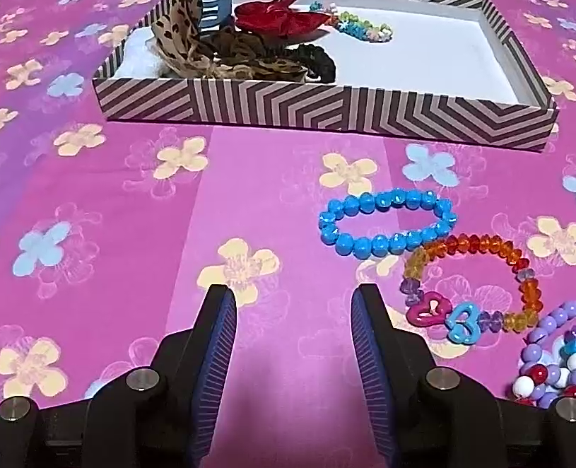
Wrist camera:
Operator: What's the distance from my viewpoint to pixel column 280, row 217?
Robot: 0.238 m.
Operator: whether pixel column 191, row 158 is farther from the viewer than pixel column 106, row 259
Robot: Yes.
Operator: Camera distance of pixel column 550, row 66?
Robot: 0.345 m.
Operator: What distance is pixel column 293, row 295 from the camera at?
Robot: 0.207 m.
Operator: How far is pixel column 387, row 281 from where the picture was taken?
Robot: 0.210 m.
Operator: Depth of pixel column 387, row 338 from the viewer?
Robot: 0.096 m.
